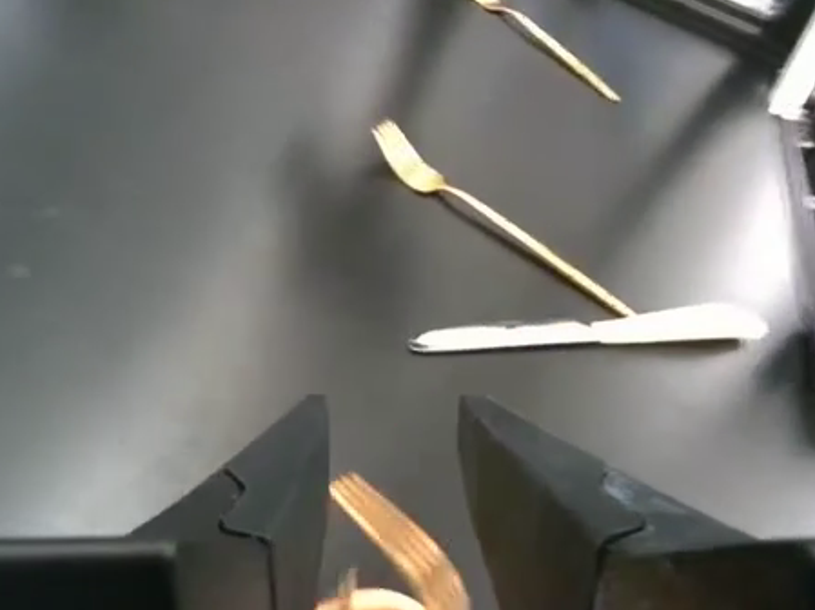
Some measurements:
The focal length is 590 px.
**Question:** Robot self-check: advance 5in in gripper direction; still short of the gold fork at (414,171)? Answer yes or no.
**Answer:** Yes.

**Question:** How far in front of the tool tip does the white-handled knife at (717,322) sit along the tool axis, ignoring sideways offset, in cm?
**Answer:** 22.2cm ahead.

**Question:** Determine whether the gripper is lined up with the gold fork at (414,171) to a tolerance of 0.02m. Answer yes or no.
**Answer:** No.

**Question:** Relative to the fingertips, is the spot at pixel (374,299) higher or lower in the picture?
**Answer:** The spot at pixel (374,299) is higher in the picture.

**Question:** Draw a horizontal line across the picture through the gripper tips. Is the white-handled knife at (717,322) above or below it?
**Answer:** The white-handled knife at (717,322) appears above the gripper tips in the picture.

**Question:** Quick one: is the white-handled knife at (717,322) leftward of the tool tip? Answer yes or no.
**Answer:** No.

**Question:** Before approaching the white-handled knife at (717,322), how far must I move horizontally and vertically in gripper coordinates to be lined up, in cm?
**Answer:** The gripper should go 20.7cm right and 6.1cm down.

